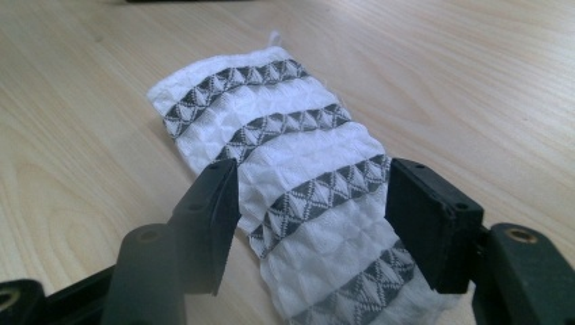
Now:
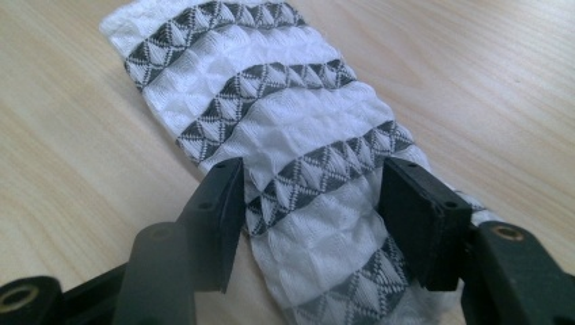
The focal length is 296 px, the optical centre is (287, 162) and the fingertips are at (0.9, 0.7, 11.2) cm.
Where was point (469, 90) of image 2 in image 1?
[476, 126]
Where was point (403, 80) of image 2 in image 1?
[413, 118]
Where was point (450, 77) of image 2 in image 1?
[459, 115]
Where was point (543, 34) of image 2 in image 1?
[555, 75]
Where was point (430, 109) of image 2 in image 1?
[437, 143]
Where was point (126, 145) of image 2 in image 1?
[162, 183]
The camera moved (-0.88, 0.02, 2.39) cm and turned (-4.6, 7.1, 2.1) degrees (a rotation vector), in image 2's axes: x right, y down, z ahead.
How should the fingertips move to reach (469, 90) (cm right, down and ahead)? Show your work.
In image 1: (476, 126)
Lens distortion: small
With the camera's turn undone = (476, 126) rotated by (4.6, -7.1, -2.1) degrees = (428, 99)
Parallax in x = 428 - 469 = -41 px
Pixels from centre = 428 - 287 = 141 px
Depth = (focal length · move right - pixels from centre · move ahead) / parallax = (296 · (-0.88) - 141 · 2.39) / (-41) = (-260.48 - 336.99) / (-41) = -597.47 / (-41) = 14.6 cm
Right of the camera = (x - centre x) · depth / focal length = (469 - 287) · 14.6 / 296 = 9.0 cm
Down from the camera = (y - centre y) · depth / focal length = (90 - 162) · 14.6 / 296 = -3.6 cm
From the fingertips = (right, down, depth) - fingertips = (9.0, -3.6, 14.6) - (0.9, 0.7, 11.2) = (8.1, -4.3, 3.4) cm
If I closed now, would that point be between the fingertips? no
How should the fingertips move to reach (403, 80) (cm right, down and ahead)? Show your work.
In image 1: (413, 118)
Lens distortion: small
With the camera's turn undone = (413, 118) rotated by (4.6, -7.1, -2.1) degrees = (371, 92)
Parallax in x = 371 - 403 = -32 px
Pixels from centre = 371 - 287 = 84 px
Depth = (focal length · move right - pixels from centre · move ahead) / parallax = (296 · (-0.88) - 84 · 2.39) / (-32) = (-260.48 - 200.76) / (-32) = -461.24 / (-32) = 14.4 cm
Right of the camera = (x - centre x) · depth / focal length = (403 - 287) · 14.4 / 296 = 5.6 cm
Down from the camera = (y - centre y) · depth / focal length = (80 - 162) · 14.4 / 296 = -4.0 cm
From the fingertips = (right, down, depth) - fingertips = (5.6, -4.0, 14.4) - (0.9, 0.7, 11.2) = (4.7, -4.7, 3.2) cm
If I closed now, would that point be between the fingertips? no
